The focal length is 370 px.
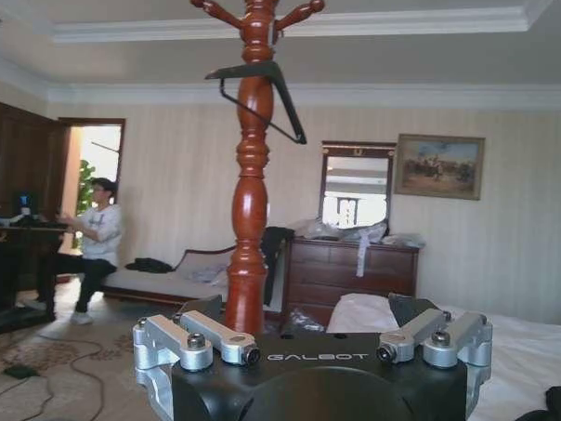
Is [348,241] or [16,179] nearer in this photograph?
[348,241]

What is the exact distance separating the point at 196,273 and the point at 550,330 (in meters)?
2.786

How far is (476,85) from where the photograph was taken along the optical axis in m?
3.575

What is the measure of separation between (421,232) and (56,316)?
340.6 centimetres

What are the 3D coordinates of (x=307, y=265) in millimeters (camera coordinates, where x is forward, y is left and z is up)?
(3318, -250, -498)

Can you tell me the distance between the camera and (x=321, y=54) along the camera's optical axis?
10.648 feet

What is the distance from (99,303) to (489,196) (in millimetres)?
4070

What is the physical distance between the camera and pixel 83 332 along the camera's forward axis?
283.4 cm

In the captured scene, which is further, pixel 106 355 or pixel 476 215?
pixel 476 215

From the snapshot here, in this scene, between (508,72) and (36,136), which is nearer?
(508,72)

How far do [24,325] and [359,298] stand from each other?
2.605 meters

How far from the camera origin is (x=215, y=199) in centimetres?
405.5

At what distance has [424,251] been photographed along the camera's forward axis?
140.67 inches

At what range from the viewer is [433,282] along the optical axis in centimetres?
353.0

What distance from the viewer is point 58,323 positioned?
2.991 metres

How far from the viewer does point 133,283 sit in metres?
3.336

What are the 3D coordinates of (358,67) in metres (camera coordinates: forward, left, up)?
(3.427, -0.734, 1.336)
